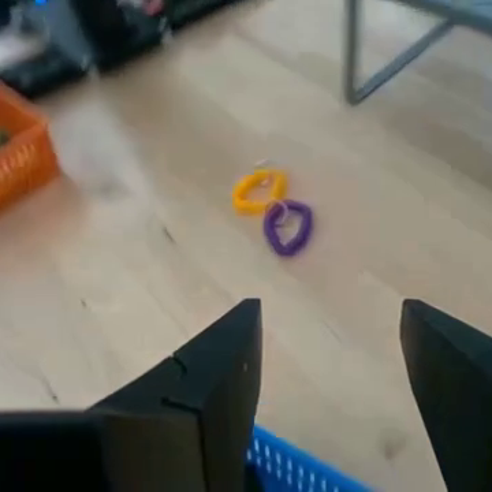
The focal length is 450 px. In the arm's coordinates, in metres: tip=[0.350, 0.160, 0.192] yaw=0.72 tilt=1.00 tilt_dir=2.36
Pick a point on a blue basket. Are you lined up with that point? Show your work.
Blue basket: at (290, 470)
Where the gripper would land if lowered straight down: (350, 469)
Offset right in the picture ≈ -0.032 m
Offset up in the picture ≈ -0.008 m
Picture right, in the arm's axes = (cos(yaw), sin(yaw)) = (cos(0.72), sin(0.72)) = (0.752, 0.659)
Picture up, in the arm's axes = (-sin(yaw), cos(yaw)) = (-0.659, 0.752)
Move = offset right · picture right + offset up · picture up = -0.032 · (0.752, 0.659) + (-0.008) · (-0.659, 0.752) = (-0.019, -0.027) m
Target = tip + move = (0.350, 0.160) + (-0.019, -0.027) = (0.331, 0.133) m
Length of the move = √((-0.019)² + (-0.027)²) = 0.033 m
Lined up (within 0.02 m)? 0.033 ≥ 0.02, so no
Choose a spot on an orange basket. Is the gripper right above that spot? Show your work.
Orange basket: at (19, 168)
Where the gripper would land if lowered straight down: (350, 469)
Offset right in the picture ≈ -0.290 m
Offset up in the picture ≈ 0.250 m
Picture right, in the arm's axes = (cos(yaw), sin(yaw)) = (cos(0.72), sin(0.72)) = (0.752, 0.659)
Picture up, in the arm's axes = (-sin(yaw), cos(yaw)) = (-0.659, 0.752)
Move = offset right · picture right + offset up · picture up = -0.290 · (0.752, 0.659) + 0.250 · (-0.659, 0.752) = (-0.383, -0.003) m
Target = tip + move = (0.350, 0.160) + (-0.383, -0.003) = (-0.033, 0.157) m
Length of the move = √((-0.383)² + (-0.003)²) = 0.383 m
Lined up (within 0.02 m)? 0.383 ≥ 0.02, so no
